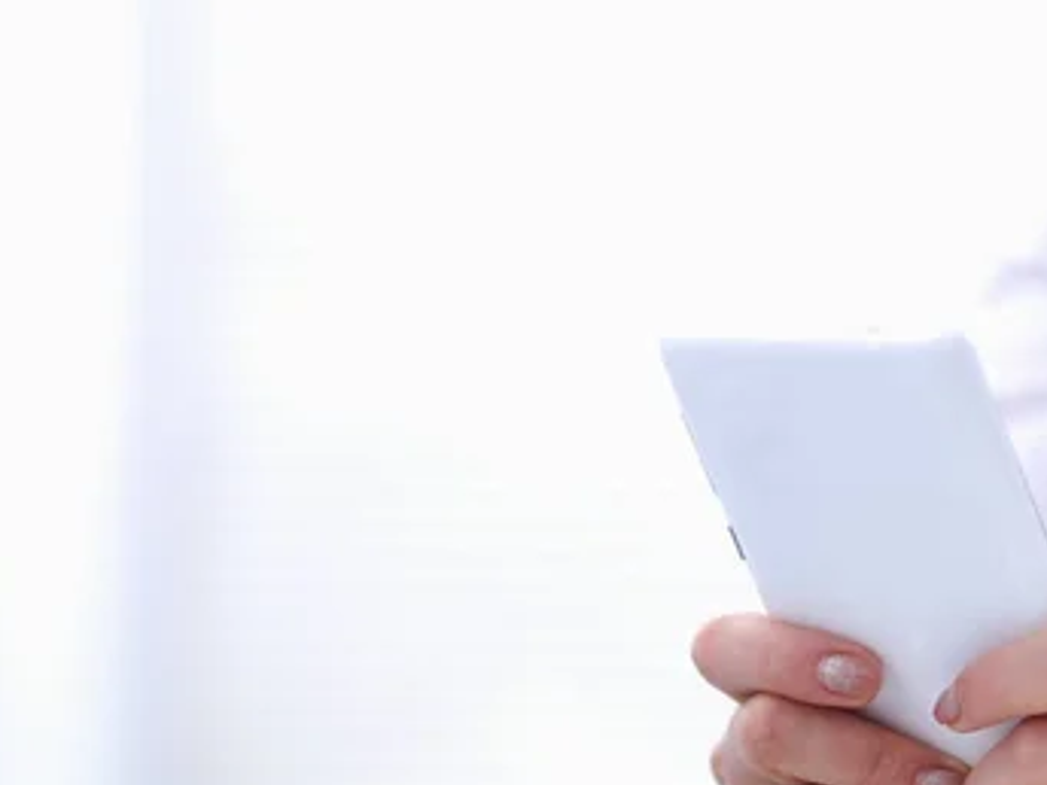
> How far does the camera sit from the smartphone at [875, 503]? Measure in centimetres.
I'd estimate 78.4cm.
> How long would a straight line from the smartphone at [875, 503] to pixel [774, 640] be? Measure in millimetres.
About 70mm, straight-line.
